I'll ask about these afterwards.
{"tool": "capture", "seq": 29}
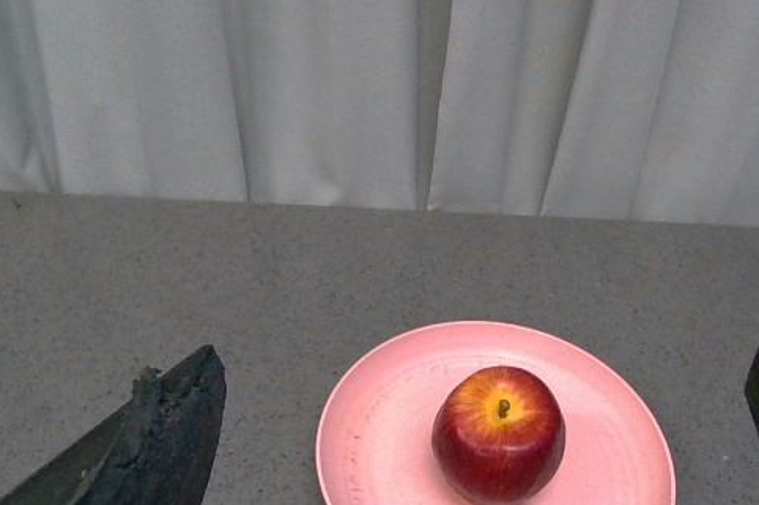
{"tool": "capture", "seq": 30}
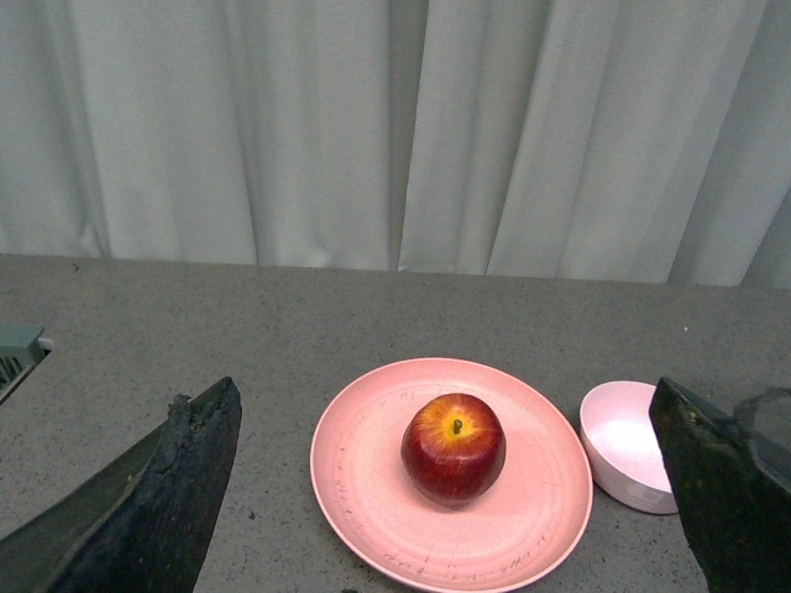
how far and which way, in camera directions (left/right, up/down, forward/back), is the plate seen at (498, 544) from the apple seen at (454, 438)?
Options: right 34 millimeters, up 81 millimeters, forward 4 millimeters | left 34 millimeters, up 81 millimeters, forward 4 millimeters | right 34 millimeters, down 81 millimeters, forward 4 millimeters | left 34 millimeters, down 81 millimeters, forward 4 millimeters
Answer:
right 34 millimeters, down 81 millimeters, forward 4 millimeters
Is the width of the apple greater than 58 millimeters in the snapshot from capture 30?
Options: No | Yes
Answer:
Yes
